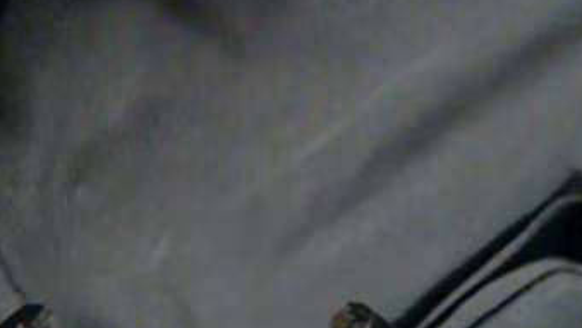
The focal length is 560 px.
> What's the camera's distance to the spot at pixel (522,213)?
About 217 mm.
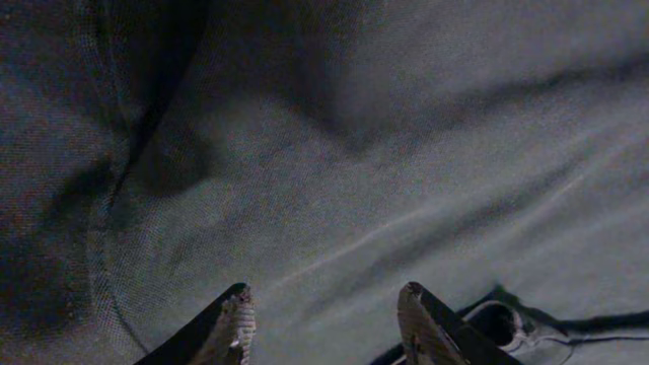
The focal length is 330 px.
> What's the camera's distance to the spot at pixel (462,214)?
About 169 mm.
